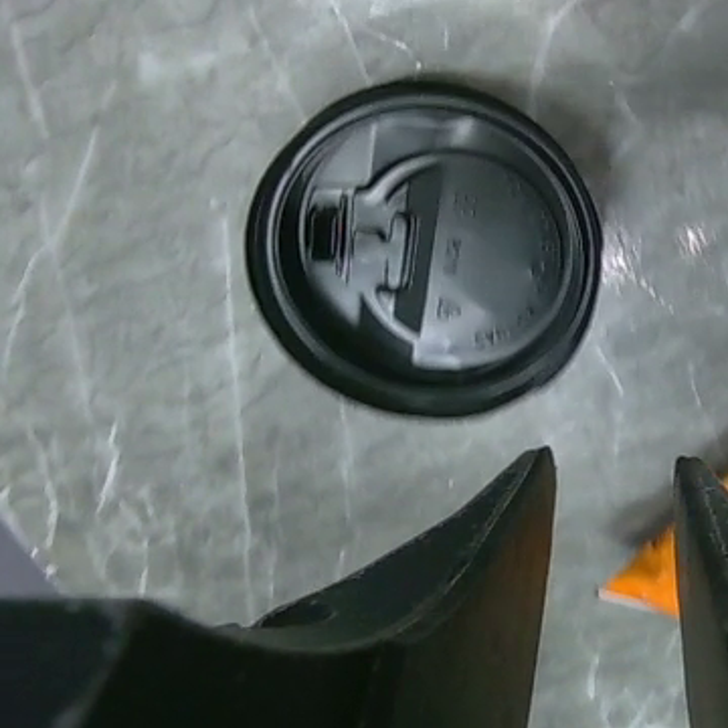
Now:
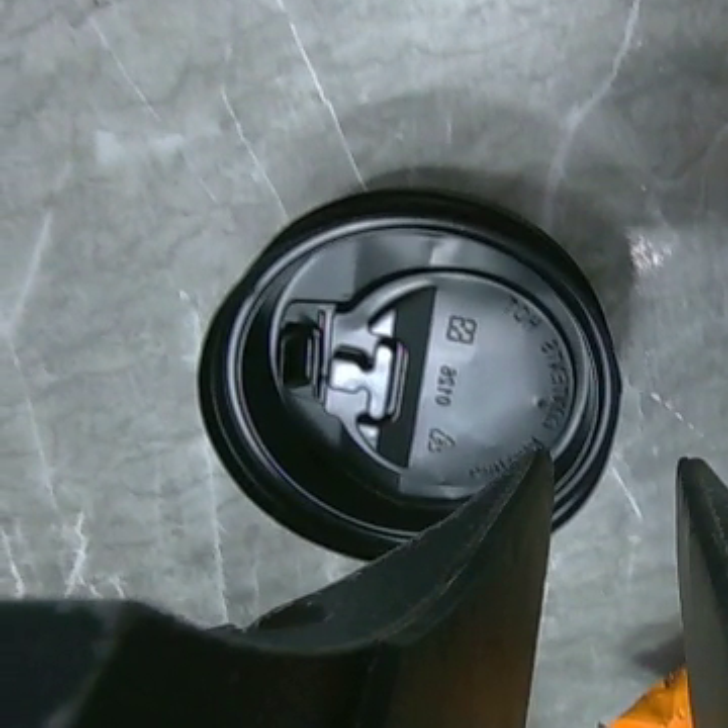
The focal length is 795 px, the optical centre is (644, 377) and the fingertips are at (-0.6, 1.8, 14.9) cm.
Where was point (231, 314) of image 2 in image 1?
[267, 196]
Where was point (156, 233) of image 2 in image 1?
[190, 145]
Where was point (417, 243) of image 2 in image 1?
[425, 126]
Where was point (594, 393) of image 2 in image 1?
[579, 264]
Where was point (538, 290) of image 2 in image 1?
[529, 169]
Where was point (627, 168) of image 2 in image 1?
[597, 66]
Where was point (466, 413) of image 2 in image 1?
[469, 283]
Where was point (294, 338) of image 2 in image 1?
[320, 219]
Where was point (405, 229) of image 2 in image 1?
[415, 111]
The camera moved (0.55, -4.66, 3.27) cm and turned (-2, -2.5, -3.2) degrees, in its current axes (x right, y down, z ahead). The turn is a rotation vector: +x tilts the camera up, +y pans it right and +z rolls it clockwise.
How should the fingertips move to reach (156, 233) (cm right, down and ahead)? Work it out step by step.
Same point in image 1: (190, 145)
Lens distortion: small
Corrected for the turn = (190, 145) rotated by (2, 2.5, 3.2) degrees = (244, 97)
Shift in y = 97 − 233 = -136 px
Pixels from centre = 97 − 377 = -280 px
Depth = (focal length × move down − pixels from centre × move ahead) ÷ shift = (795 × (-4.66) − (-280) × 3.27) ÷ (-136) = (-3704.7 − (-915.6)) ÷ (-136) = -2789.1 ÷ (-136) = 20.5 cm
Right of the camera ≈ -12.8 cm
Down from the camera ≈ -3.7 cm
Offset = (right, down, depth) − fingertips = (-12.8, -3.7, 20.5) − (-0.6, 1.8, 14.9) = (-12.2, -5.5, 5.6) cm
Between the fingers? no
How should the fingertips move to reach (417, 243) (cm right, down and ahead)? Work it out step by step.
Same point in image 1: (425, 126)
Lens distortion: small
Corrected for the turn = (425, 126) rotated by (2, 2.5, 3.2) degrees = (475, 87)
Shift in y = 87 − 243 = -156 px
Pixels from centre = 87 − 377 = -290 px
Depth = (focal length × move down − pixels from centre × move ahead) ÷ shift = (795 × (-4.66) − (-290) × 3.27) ÷ (-156) = (-3704.7 − (-948.3)) ÷ (-156) = -2756.4 ÷ (-156) = 17.7 cm
Right of the camera = (x − centre x) × depth ÷ focal length = (417 − 644) × 17.7 ÷ 795 = -5.1 cm
Down from the camera = (y − centre y) × depth ÷ focal length = (243 − 377) × 17.7 ÷ 795 = -3.0 cm
Offset = (right, down, depth) − fingertips = (-5.1, -3.0, 17.7) − (-0.6, 1.8, 14.9) = (-4.5, -4.8, 2.8) cm
Between the fingers? no
